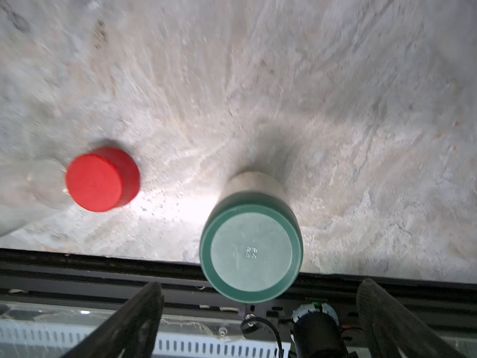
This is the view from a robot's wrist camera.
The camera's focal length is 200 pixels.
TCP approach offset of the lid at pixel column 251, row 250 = 0.050 m
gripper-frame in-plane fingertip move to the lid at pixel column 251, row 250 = left by 0.005 m, then down by 0.027 m
